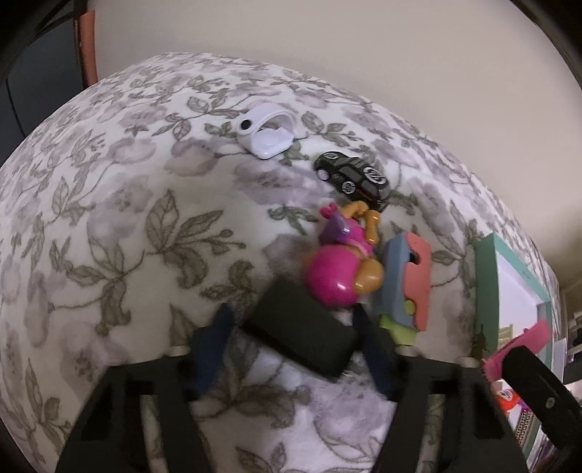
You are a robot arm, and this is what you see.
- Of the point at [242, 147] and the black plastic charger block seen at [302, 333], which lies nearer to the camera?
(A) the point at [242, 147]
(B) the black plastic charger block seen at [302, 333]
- B
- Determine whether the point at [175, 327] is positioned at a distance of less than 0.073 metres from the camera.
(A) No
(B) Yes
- A
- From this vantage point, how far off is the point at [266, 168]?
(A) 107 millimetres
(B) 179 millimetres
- B
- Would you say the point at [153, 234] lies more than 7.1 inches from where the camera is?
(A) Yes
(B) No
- B
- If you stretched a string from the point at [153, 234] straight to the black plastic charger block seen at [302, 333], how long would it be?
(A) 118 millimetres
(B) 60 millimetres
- A
